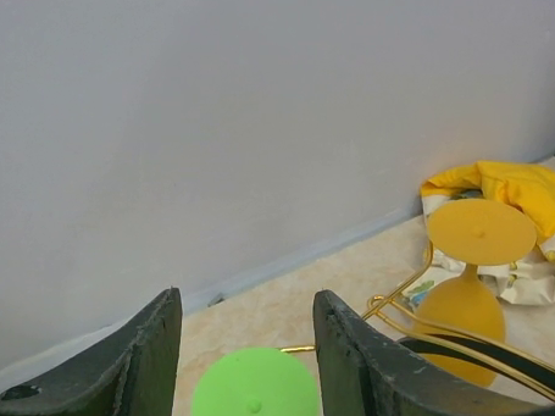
[request] Quick one: depth of the surface at column 32, row 394 (cm)? Digits only.
[reply] 6.8
[request] Tell me the distance between the camera and the surface at column 156, row 179. [cm] Digits only.
[reply] 54.7
[request] Tell which is farther away: the surface at column 247, row 393 or the surface at column 467, row 9.
[reply] surface at column 467, row 9
[request] Work out which of the surface at column 487, row 364 and the surface at column 162, row 186 is closer to the camera.
[reply] surface at column 487, row 364
[request] Guess how far the surface at column 187, row 297 is from the lens. [cm] Digits only.
[reply] 65.5
